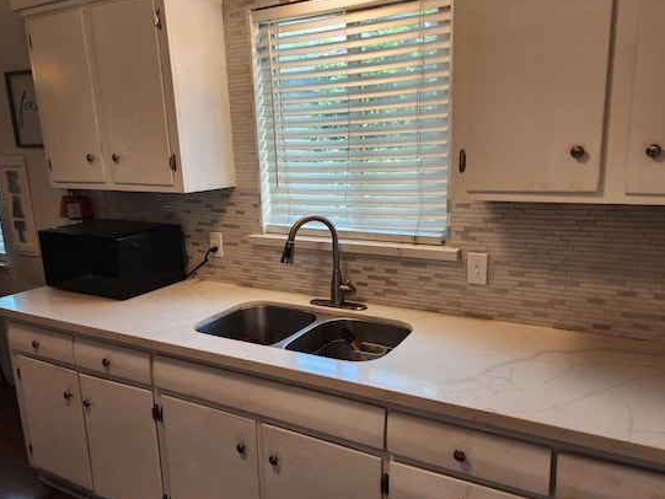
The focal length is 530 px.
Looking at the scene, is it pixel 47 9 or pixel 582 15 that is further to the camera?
pixel 47 9

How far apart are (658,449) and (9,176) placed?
3380 millimetres

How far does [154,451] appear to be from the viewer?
196 centimetres

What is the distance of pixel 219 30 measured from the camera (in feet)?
7.31

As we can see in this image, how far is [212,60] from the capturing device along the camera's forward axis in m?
2.22

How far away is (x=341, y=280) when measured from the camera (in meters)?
2.08

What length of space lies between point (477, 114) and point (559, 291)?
0.67m

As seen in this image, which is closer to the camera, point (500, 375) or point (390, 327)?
point (500, 375)

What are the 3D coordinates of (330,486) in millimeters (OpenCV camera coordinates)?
(-7, 706, 1569)

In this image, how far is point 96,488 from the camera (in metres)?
2.19

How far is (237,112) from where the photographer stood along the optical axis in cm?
231

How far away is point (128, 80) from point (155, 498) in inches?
64.5

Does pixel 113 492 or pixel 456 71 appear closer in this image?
pixel 456 71

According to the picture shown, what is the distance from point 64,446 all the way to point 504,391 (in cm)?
186

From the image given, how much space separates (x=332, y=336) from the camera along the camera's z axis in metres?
2.00

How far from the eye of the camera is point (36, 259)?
3.18 m

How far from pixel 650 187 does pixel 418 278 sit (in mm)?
877

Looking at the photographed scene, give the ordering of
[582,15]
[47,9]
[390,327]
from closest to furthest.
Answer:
[582,15]
[390,327]
[47,9]

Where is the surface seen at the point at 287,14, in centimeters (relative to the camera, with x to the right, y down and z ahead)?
(-18, -91, 209)

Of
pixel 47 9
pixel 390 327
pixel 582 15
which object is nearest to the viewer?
pixel 582 15

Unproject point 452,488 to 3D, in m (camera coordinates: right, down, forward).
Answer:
(0.31, 0.62, 1.36)

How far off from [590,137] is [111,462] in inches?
80.9

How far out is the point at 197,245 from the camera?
2.55 m
